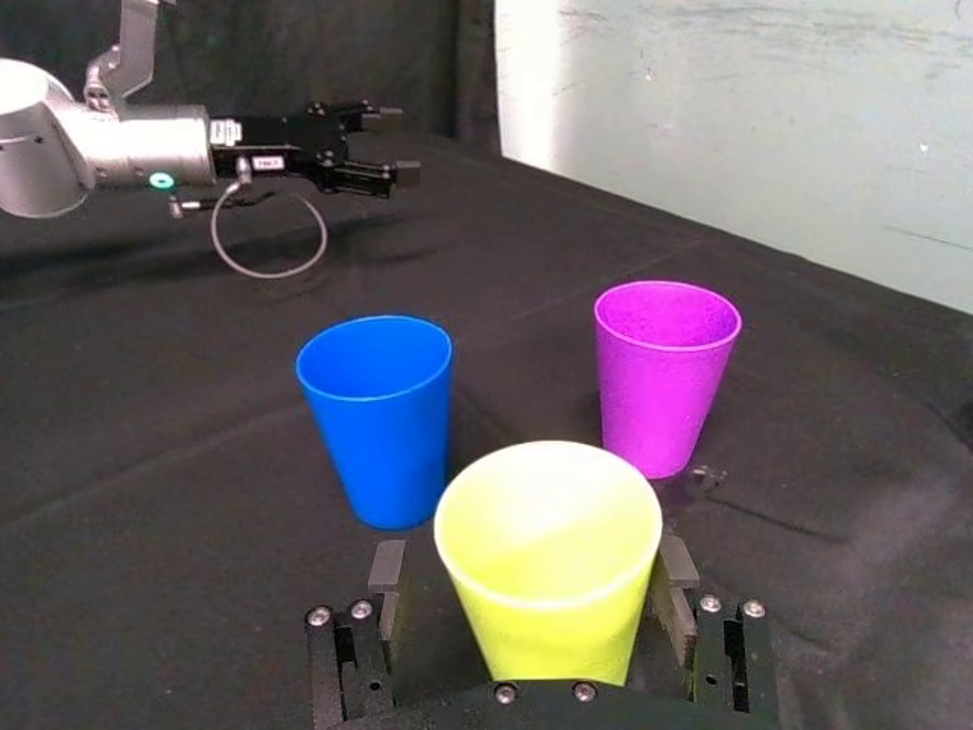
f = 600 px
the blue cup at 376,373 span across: 2.1 in
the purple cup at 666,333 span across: 2.1 in
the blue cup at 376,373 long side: 3.7 in
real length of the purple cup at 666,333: 3.7 in
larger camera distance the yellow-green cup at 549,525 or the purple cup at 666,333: the purple cup
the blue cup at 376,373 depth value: 11.1 in
